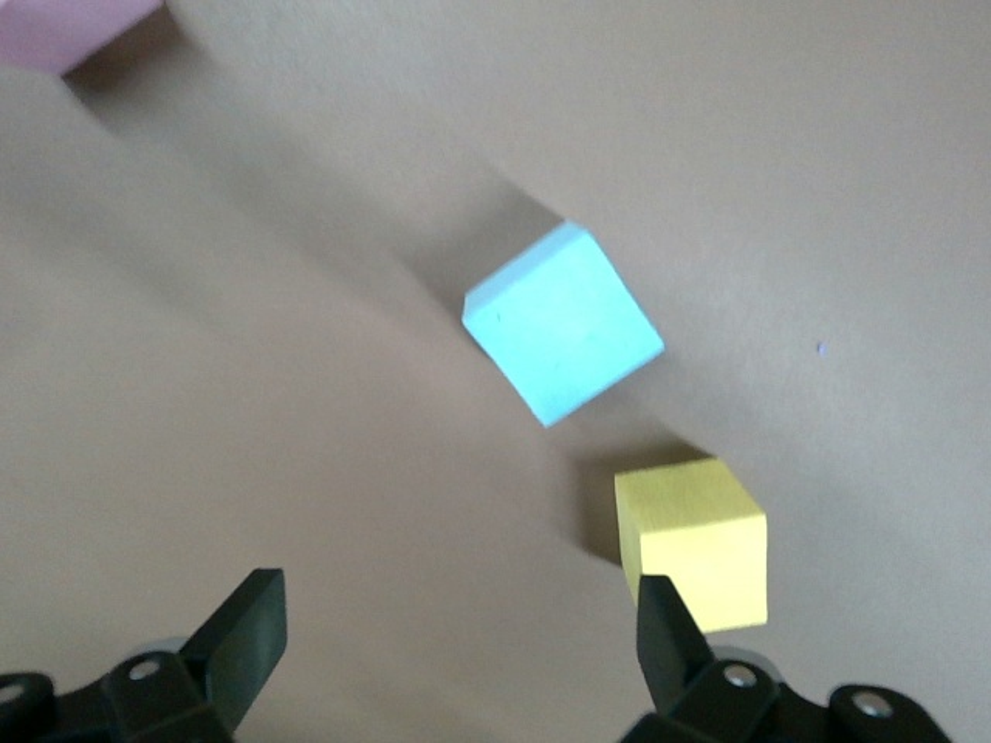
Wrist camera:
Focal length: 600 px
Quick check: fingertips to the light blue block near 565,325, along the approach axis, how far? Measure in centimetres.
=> 8.6 cm.
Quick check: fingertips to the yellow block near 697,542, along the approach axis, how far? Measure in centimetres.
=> 11.2 cm.
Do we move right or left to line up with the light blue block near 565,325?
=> Right.
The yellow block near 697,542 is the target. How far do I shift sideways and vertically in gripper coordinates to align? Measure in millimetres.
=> Right 102 mm / down 24 mm.
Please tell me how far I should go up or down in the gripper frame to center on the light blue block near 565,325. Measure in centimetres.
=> Up 7.6 cm.
